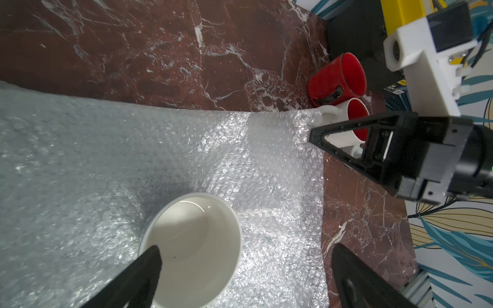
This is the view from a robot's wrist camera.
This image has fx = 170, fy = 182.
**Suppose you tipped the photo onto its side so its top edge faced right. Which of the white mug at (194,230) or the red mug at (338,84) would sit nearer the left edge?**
The white mug

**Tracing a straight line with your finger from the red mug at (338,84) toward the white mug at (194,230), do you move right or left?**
Left

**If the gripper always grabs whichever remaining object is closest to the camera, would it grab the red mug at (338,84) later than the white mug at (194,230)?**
Yes

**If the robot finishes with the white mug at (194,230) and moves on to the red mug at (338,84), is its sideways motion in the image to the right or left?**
Right

